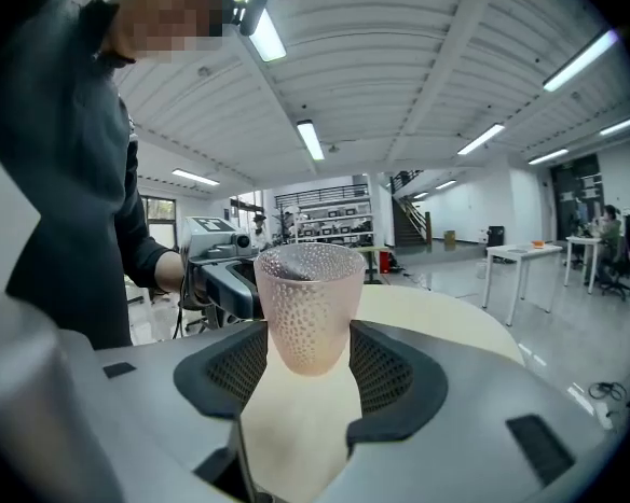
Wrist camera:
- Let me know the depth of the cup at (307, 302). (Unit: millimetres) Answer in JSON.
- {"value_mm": 95}
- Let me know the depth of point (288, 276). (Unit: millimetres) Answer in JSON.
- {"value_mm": 128}
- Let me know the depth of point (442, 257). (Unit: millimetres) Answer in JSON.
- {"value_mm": 3942}
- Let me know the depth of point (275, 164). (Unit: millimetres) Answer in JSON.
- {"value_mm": 3567}
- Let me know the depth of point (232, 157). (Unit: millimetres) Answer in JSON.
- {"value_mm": 2927}
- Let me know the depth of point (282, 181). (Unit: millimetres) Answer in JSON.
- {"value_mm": 4415}
